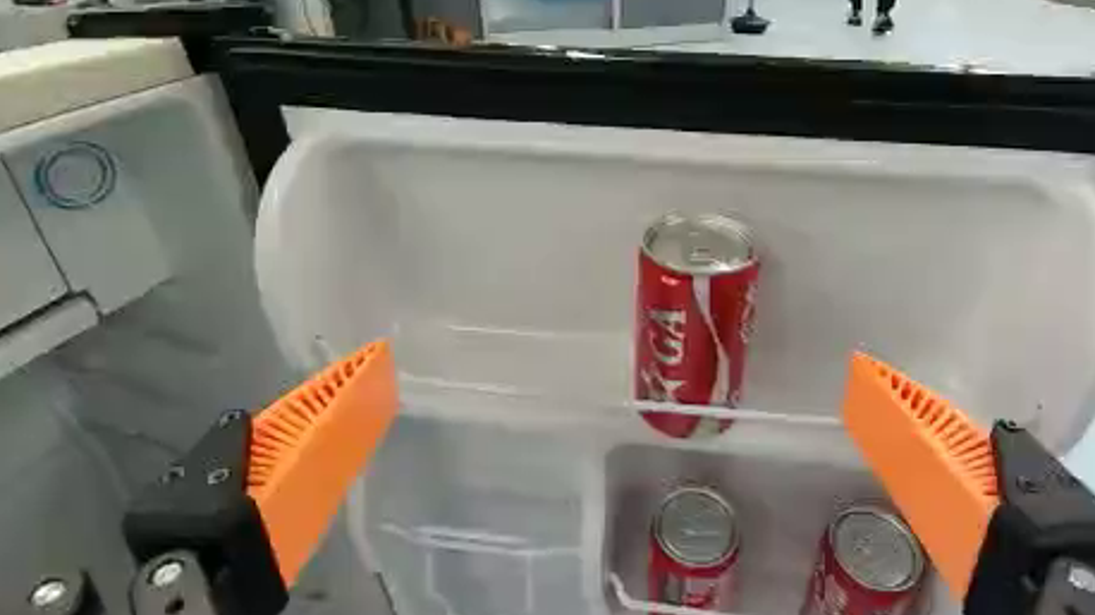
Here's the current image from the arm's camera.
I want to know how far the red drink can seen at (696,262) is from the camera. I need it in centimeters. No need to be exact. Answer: 25 cm
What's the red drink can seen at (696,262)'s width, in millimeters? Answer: 52 mm
